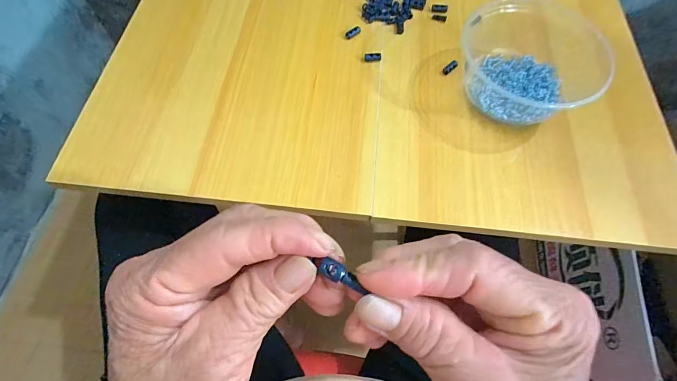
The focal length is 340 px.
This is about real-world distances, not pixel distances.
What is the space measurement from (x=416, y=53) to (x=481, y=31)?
0.09 meters

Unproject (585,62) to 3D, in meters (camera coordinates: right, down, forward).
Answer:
(0.275, -0.143, 0.382)

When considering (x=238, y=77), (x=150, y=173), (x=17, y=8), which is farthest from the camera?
(x=17, y=8)

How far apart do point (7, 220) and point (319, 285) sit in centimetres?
91.0

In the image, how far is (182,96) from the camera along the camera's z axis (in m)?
0.35

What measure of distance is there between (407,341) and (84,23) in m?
1.03

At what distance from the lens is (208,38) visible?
390 mm

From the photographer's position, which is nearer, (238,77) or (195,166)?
(195,166)

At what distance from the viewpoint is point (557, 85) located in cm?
35.2

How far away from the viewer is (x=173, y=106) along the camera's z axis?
1.145 ft

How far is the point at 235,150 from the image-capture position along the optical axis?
329 mm

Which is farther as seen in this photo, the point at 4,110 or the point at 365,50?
the point at 4,110

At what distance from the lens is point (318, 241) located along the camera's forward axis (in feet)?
0.43

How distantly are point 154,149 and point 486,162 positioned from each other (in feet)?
1.06

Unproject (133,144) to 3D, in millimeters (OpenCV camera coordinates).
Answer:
(-196, -44, 329)

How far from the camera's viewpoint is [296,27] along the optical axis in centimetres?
40.5

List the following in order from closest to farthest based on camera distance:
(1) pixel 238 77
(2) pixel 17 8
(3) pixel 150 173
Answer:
(3) pixel 150 173 → (1) pixel 238 77 → (2) pixel 17 8

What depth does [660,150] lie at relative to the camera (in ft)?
1.14

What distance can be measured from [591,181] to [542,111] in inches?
3.19

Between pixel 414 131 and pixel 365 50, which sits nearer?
pixel 414 131

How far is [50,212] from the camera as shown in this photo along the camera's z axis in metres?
0.82

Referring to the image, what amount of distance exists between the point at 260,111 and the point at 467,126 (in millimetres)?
212

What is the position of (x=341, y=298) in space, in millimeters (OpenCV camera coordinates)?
(1, 45, 144)
